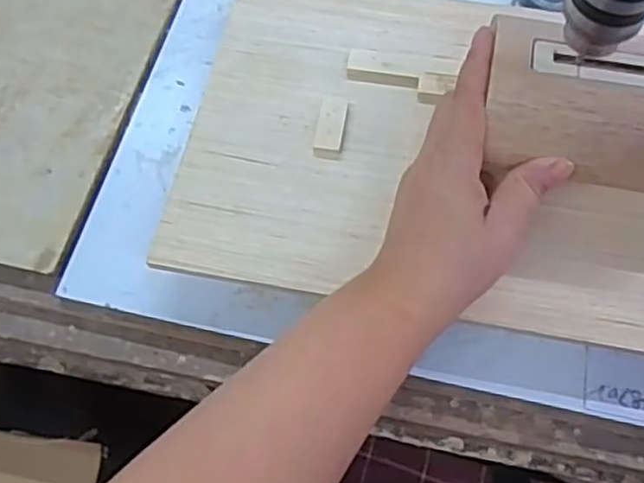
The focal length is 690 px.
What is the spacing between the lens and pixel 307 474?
0.290 m

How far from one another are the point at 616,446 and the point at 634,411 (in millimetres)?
23

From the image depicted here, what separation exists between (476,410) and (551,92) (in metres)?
0.182

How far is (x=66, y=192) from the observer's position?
16.55 inches

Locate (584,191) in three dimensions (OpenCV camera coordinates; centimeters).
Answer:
(14.1, -2.8, 36.1)

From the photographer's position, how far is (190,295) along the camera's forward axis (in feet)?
1.323

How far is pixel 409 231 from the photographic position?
320 mm

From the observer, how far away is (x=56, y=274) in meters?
0.406

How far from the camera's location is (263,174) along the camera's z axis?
1.286ft

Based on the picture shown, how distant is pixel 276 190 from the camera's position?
15.26 inches

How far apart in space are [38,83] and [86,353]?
7.10 inches

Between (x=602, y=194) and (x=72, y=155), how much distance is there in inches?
12.37

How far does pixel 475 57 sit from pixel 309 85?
12.3 cm

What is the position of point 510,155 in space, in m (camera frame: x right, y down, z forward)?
(0.092, -0.043, 0.325)

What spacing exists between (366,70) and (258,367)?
0.642 feet

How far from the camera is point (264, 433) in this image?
28.4cm

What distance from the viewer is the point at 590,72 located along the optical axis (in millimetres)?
308

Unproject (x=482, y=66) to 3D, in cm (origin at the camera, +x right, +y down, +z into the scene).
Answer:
(7.7, -8.5, 31.8)
